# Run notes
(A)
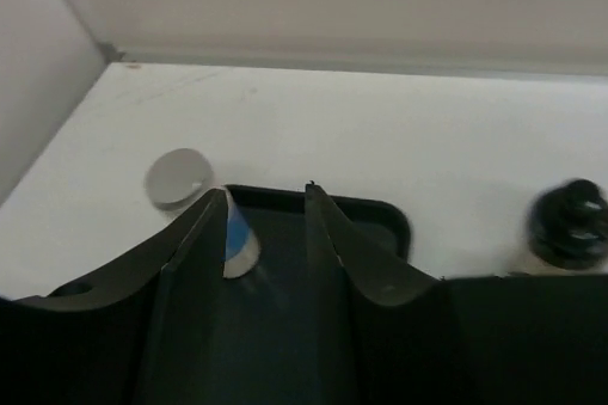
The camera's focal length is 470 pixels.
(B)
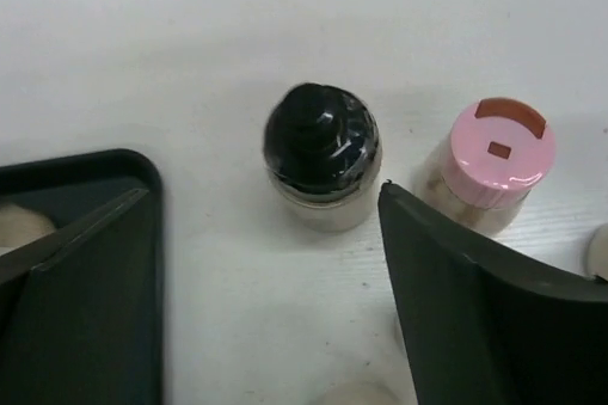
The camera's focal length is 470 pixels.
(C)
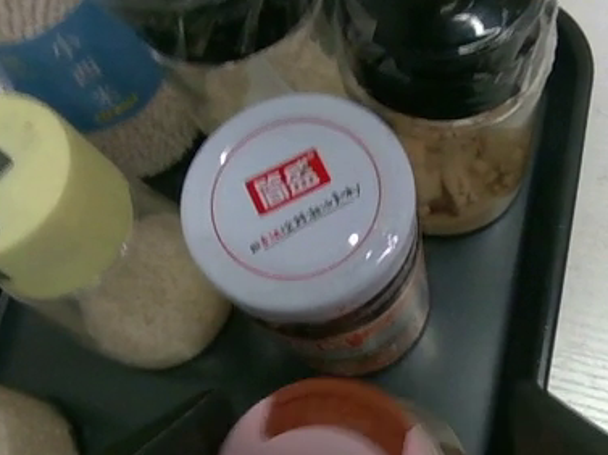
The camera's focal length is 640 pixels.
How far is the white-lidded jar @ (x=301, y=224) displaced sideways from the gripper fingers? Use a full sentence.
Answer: The off-center distance of the white-lidded jar @ (x=301, y=224) from the gripper centerline is 17 mm left.
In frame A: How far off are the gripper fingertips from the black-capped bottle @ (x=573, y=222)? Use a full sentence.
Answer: The separation between the fingertips and the black-capped bottle @ (x=573, y=222) measures 261 mm.
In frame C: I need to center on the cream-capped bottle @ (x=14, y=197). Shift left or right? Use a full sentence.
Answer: To bring the tool in line with the cream-capped bottle @ (x=14, y=197), nudge it left.
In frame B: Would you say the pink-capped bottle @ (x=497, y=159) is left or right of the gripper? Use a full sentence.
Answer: With the gripper as reference, the pink-capped bottle @ (x=497, y=159) sits to the right.
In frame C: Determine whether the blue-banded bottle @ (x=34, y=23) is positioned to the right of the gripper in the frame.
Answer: No
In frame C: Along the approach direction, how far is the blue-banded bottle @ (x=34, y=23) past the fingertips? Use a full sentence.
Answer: The remaining forward travel before the fingers are even with the blue-banded bottle @ (x=34, y=23) is 107 mm.
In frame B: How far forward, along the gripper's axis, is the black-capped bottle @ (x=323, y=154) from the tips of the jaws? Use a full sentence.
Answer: Measured along the approach axis, the fingertips are short of the black-capped bottle @ (x=323, y=154) by 56 mm.
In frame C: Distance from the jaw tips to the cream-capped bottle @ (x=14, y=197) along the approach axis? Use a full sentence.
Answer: The approach-axis offset between the TCP and the cream-capped bottle @ (x=14, y=197) is 42 mm.
